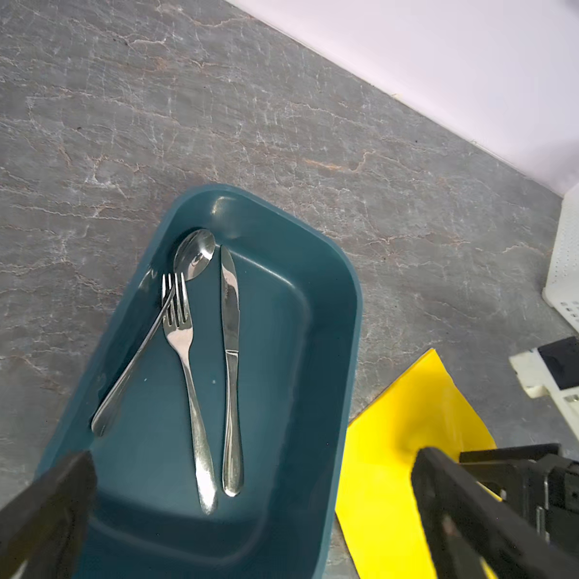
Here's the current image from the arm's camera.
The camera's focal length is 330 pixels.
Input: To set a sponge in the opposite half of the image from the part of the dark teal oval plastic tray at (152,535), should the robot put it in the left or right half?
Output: right
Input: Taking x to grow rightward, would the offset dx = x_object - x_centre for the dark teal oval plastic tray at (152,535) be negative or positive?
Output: negative
